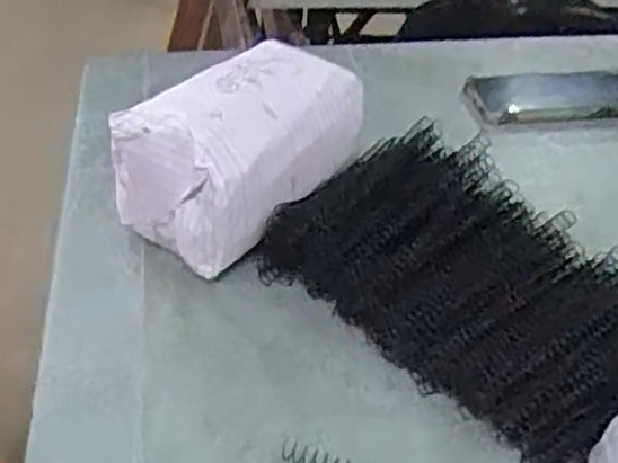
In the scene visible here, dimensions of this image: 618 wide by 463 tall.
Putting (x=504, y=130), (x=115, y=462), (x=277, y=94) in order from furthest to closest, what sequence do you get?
(x=504, y=130), (x=277, y=94), (x=115, y=462)

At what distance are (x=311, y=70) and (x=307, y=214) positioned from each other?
4.71 inches

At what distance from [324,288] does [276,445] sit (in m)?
0.137

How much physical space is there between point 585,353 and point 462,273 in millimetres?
97

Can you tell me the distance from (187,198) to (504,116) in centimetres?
39.3

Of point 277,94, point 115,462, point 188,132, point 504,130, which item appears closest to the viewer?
point 115,462

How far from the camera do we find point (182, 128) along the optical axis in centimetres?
54.8

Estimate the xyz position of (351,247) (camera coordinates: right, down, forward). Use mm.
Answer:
(30, 12, 579)

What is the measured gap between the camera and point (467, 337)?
0.530 m

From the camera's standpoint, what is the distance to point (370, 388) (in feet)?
1.674

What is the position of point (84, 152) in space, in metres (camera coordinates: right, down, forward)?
(-0.211, -0.074, 0.736)

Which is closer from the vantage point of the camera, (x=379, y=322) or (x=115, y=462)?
(x=115, y=462)

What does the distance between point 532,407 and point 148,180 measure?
304mm

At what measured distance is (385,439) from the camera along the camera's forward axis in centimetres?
47.4

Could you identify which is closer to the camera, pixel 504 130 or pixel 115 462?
pixel 115 462

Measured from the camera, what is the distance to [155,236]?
60.5 centimetres

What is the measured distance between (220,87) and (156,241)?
0.127 metres

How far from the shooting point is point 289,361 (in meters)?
0.525

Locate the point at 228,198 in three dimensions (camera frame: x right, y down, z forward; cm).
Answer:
(-5.5, -2.2, 54.0)

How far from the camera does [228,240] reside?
1.827ft

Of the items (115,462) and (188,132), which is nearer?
(115,462)

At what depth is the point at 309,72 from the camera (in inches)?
24.67

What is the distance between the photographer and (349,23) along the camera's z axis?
1.603 meters
